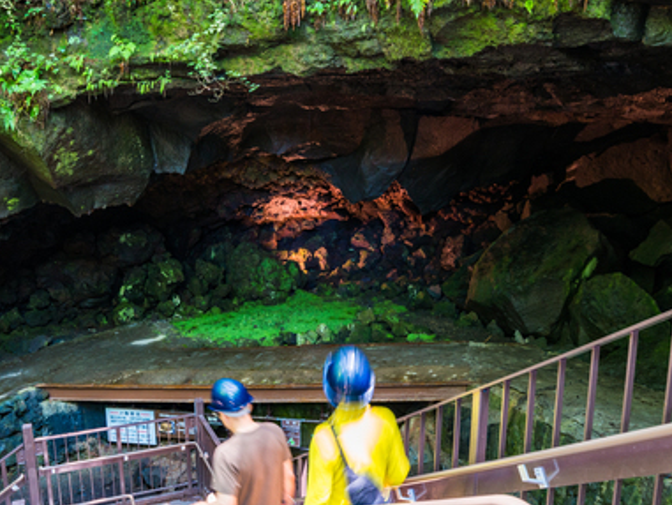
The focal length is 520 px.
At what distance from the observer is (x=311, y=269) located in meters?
14.5

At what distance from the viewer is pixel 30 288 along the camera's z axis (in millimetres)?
11628

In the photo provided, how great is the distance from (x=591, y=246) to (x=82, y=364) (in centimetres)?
945

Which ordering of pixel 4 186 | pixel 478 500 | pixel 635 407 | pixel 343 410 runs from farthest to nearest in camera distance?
pixel 4 186 → pixel 635 407 → pixel 343 410 → pixel 478 500

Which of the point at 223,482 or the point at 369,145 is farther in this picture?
the point at 369,145

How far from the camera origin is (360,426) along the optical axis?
2.11 m

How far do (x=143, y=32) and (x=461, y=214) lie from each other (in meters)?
9.12

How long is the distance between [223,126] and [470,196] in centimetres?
672

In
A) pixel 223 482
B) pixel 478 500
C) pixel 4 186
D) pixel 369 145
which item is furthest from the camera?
pixel 369 145

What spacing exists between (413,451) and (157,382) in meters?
4.05

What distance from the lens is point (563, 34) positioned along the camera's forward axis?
232 inches

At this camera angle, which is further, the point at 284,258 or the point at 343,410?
the point at 284,258

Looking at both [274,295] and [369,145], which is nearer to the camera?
[369,145]

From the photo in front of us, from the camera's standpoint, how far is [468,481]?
8.43 ft

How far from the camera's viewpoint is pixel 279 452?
110 inches

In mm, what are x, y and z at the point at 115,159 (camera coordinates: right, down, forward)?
(-3396, -1411, 7825)

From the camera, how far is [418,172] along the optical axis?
11.6 metres

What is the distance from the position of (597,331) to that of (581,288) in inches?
35.1

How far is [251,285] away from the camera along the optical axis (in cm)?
1370

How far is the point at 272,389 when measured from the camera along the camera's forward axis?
7.70 meters

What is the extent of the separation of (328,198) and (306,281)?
231cm

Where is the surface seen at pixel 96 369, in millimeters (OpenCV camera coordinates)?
(-4295, 2101, 8854)

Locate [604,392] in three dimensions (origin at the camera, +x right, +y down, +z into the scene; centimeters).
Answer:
(317, 170, 650)
